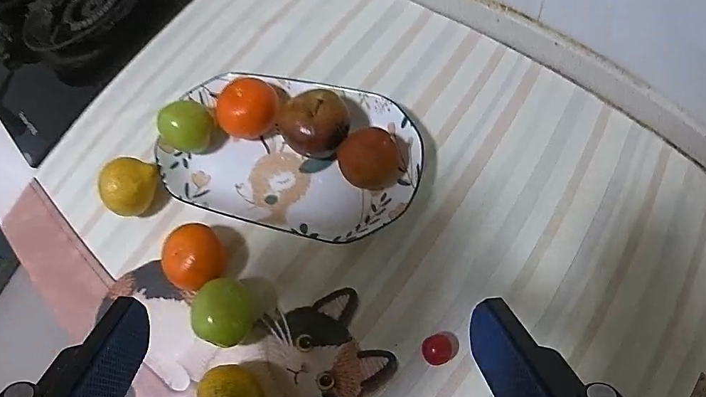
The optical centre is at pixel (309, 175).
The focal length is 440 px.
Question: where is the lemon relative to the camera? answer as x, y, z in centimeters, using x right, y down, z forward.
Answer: (-17.8, 0.5, 41.3)

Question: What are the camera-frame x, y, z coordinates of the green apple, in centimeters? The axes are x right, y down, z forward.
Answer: (-6.9, 10.7, 34.8)

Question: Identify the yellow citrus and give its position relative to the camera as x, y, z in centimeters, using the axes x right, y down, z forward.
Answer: (-6.0, 16.9, 31.3)

